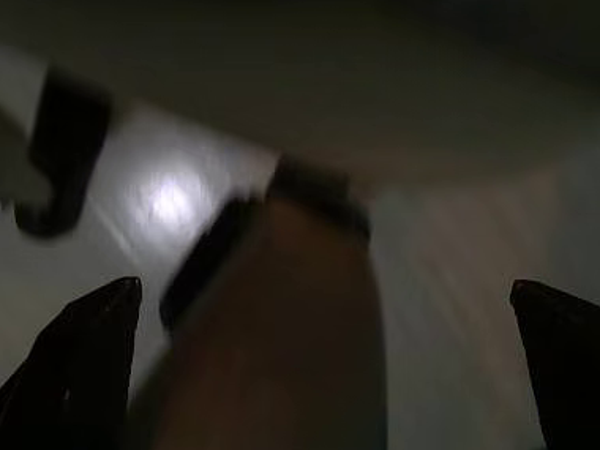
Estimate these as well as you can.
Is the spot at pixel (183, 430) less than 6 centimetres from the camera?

nope

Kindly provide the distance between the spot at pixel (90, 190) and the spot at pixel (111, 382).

Looks like 55.6 centimetres.

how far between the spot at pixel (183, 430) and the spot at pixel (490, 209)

roughly 53.8 centimetres

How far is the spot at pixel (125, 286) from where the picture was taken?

10.7 centimetres.

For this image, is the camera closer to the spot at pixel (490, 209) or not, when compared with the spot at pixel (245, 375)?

nope

